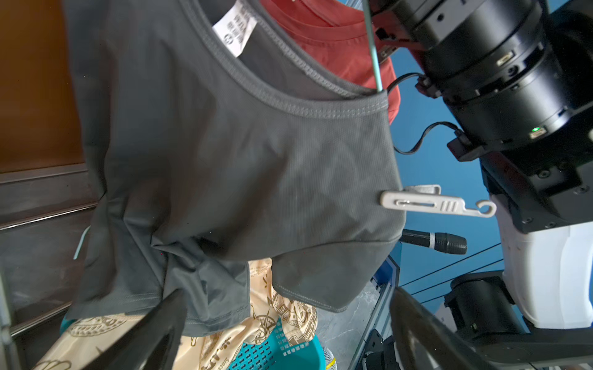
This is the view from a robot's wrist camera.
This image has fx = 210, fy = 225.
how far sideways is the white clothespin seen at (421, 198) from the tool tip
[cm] Right: 10cm
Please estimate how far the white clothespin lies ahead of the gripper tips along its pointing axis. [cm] 7cm
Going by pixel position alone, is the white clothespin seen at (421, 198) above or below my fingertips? Above
